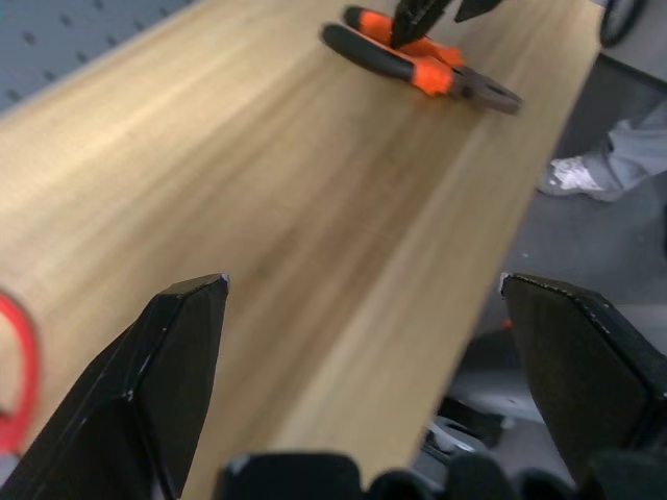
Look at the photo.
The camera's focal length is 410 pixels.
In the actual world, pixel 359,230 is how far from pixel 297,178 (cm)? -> 5.0
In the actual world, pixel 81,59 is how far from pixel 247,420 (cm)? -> 25.0
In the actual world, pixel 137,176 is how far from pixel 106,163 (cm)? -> 2.0
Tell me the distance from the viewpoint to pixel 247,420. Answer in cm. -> 18.0
